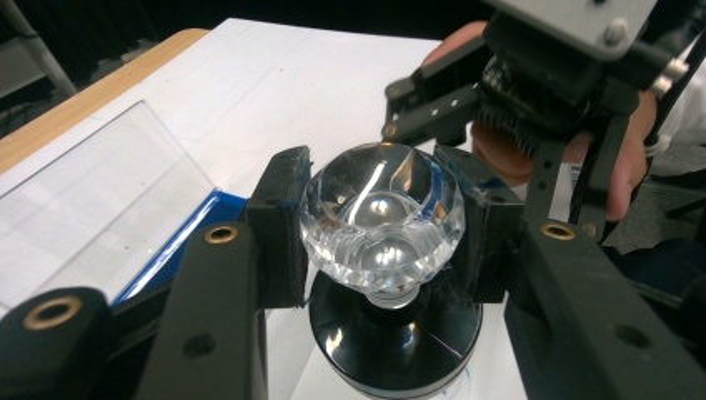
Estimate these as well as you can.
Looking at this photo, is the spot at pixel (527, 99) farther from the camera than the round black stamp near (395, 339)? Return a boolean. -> true
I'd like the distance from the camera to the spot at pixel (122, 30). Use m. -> ~1.949 meters
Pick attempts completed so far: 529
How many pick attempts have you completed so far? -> 529 pick attempts
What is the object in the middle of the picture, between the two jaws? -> It is a clear, faceted knob attached to a round black base.
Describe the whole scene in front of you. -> A faceted clear knob on a round black base sits between two dark gripper jaws, above a white surface on a table with a wooden edge. To the left is a clear plastic panel with a blue edge. At the upper right, a hand is near a second dark mechanical gripper.
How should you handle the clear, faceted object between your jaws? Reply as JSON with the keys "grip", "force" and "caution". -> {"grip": "close both jaws evenly on opposite sides of the clear knob", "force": "gentle but firm", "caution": "the smooth facets may slip, so lift slowly and keep it upright"}
